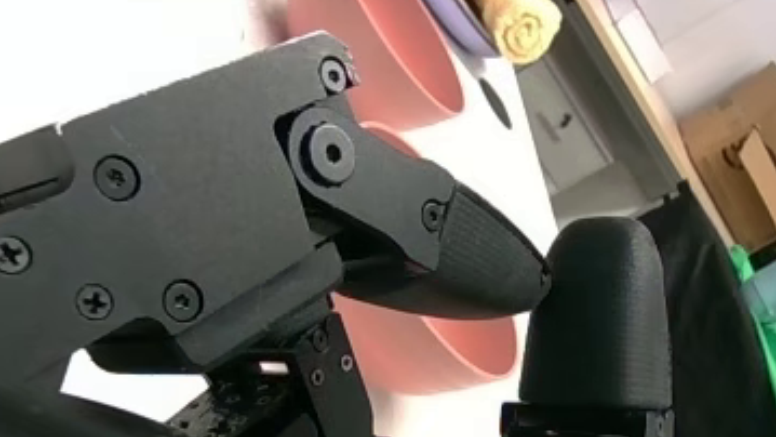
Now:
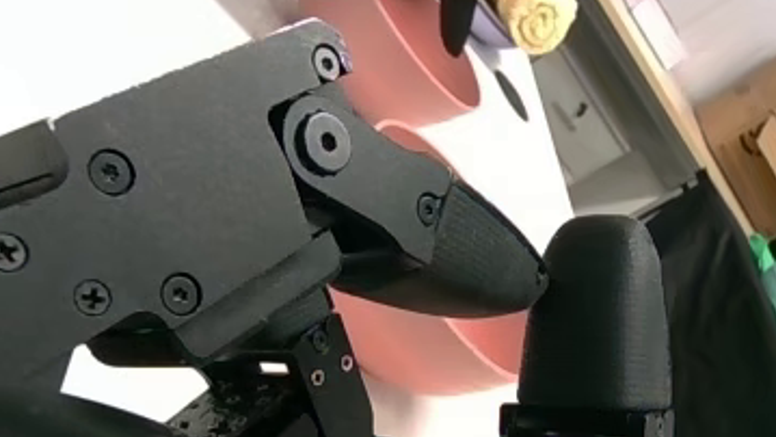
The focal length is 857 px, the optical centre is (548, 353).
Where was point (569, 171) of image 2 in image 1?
[552, 181]
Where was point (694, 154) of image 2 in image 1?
[677, 166]
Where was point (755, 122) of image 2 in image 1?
[737, 135]
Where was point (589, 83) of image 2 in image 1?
[573, 94]
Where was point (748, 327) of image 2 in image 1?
[727, 337]
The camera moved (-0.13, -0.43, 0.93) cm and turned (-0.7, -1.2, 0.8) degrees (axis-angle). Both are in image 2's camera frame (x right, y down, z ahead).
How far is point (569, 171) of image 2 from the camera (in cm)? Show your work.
Match in image 1: (552, 181)
Lens distortion: small
With the camera's turn undone = (552, 181) rotated by (0.7, 1.2, -0.8) degrees = (568, 170)
Parallax in x = 568 - 569 = -1 px, too small to triangulate
Estimated depth: about 208.2 cm
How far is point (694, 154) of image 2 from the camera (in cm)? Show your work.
Match in image 1: (677, 166)
Lens distortion: small
With the camera's turn undone = (677, 166) rotated by (0.7, 1.2, -0.8) degrees = (693, 152)
Parallax in y = 152 - 154 = -2 px, too small to triangulate
Estimated depth: about 201.3 cm
